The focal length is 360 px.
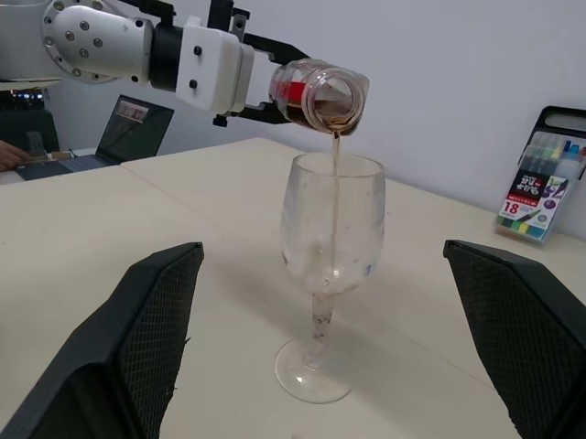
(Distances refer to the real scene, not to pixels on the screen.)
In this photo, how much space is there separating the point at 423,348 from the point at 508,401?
265 mm

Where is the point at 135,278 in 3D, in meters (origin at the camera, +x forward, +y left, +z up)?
(0.073, 0.032, -0.012)

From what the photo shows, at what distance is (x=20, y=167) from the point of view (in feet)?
2.70

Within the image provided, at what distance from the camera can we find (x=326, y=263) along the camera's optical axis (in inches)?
8.90

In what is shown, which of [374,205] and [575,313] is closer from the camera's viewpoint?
[575,313]

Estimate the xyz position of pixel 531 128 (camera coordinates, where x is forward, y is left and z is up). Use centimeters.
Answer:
(53.4, -36.8, 13.9)

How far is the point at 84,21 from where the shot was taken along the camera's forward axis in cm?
22.5

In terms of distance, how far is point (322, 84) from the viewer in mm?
216

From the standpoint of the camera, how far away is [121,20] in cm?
22.8

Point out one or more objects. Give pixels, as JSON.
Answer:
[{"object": "drink", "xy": [335, 174]}, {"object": "colourless wine glass", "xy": [330, 274]}, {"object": "clear bottle", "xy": [316, 94]}]

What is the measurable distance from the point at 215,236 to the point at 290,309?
0.539ft

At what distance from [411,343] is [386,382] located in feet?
0.18

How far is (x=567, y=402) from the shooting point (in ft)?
0.19

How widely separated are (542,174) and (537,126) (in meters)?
0.08

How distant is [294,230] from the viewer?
23.1 centimetres

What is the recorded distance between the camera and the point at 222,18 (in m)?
0.22

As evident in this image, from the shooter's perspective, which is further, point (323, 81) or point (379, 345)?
point (379, 345)

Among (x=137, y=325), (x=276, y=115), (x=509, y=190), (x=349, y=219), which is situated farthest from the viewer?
(x=509, y=190)
